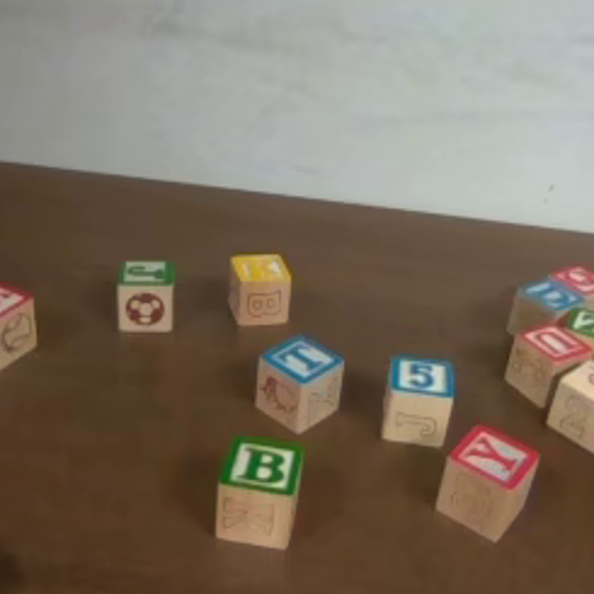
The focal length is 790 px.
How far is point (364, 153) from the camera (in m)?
0.606
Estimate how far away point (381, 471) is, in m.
0.362
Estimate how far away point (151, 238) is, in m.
0.545
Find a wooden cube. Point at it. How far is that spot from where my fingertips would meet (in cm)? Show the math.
Where the fingertips would meet: pixel (297, 571), depth ≈ 9.5 cm
Wooden cube: pixel (265, 464), depth ≈ 31.5 cm
Forward = object depth − fingertip depth = 31.5 − 9.5 = 22.0 cm
Right of the fingertips ≈ -1.5 cm
Down from the fingertips ≈ 3.5 cm
Total distance = √(forward² + right² + down²) = √(22.0² + (-1.5)² + 3.5²) = 22.3 cm
